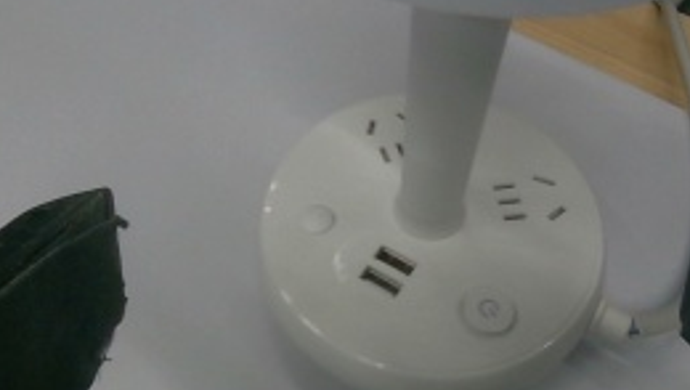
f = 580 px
### Measure how far the stem at 452,112 and the spot at 218,298 are from each other. Answer in centimetres. Leave out the unit.
11.5

### How far is the spot at 585,189 beyond the spot at 27,319 as seen from the camera in centimetres? Leave out the unit.
13.6

### Let me check the distance from the spot at 118,112 to the spot at 537,378. Answer in centimetres. Leave out the unit.
21.1

